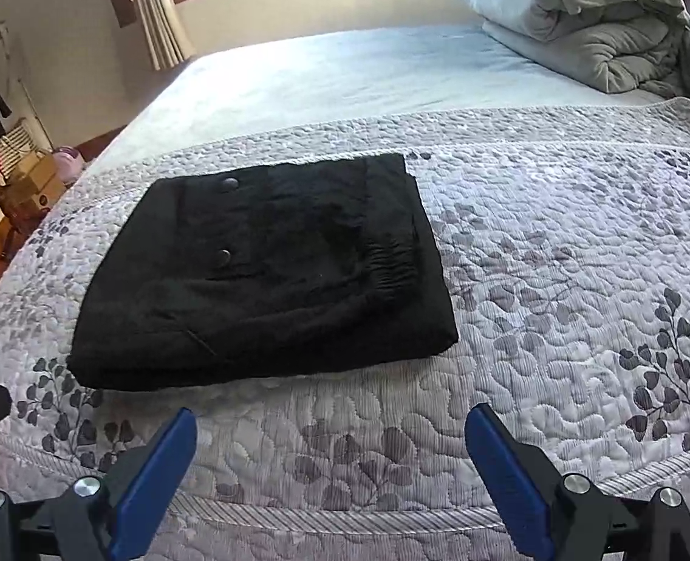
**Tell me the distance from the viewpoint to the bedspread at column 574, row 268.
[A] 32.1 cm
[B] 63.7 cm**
A

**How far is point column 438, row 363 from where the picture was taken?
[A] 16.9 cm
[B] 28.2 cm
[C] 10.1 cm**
B

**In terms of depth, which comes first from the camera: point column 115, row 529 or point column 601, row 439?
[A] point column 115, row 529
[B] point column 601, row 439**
A

